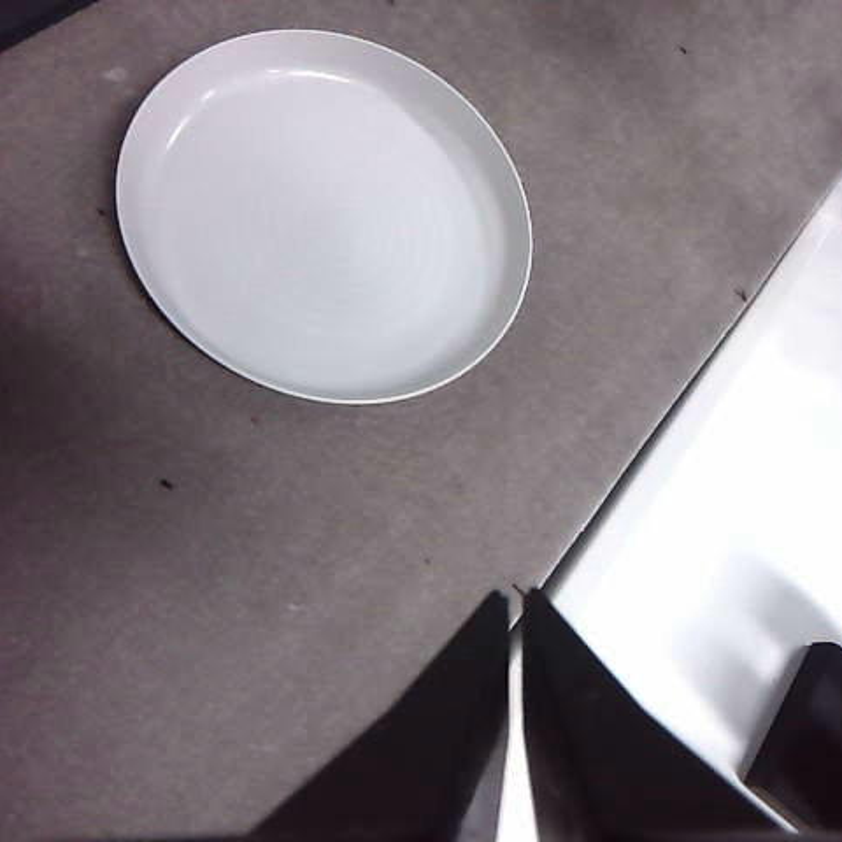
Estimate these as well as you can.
width across the empty white plate near (x=325, y=211) = 18.7 centimetres
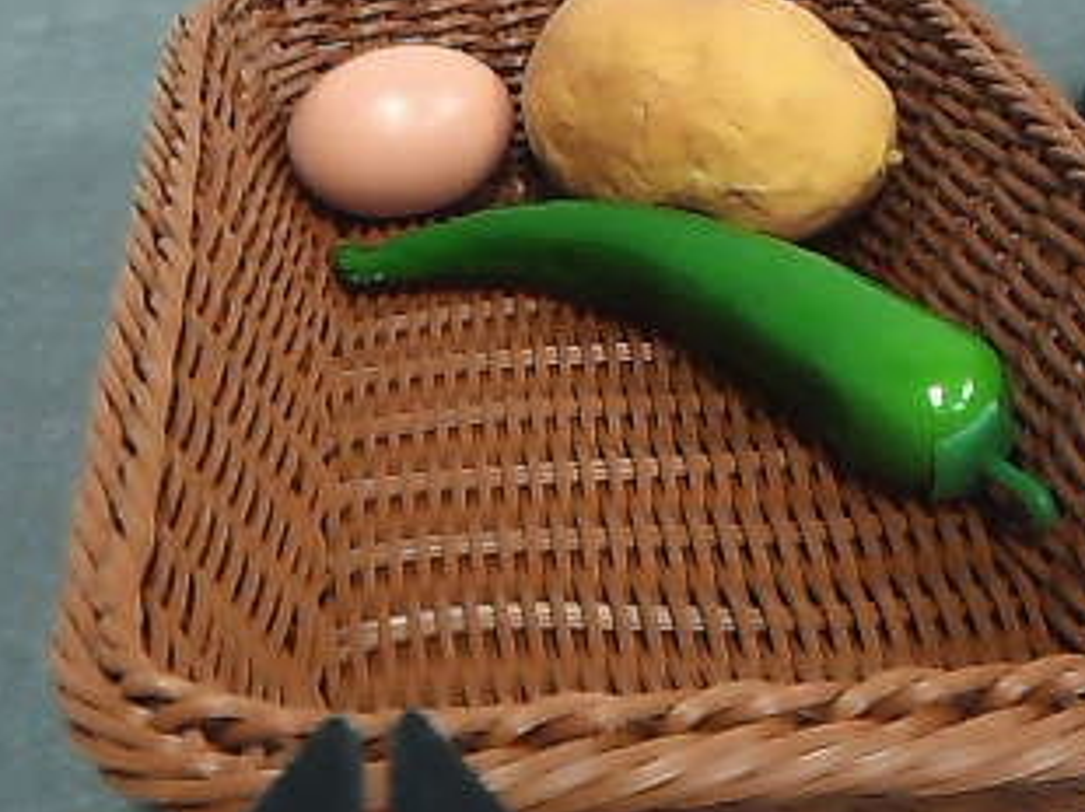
width across the pale pink-orange egg-like fruit near (x=404, y=127) = 5.7 centimetres
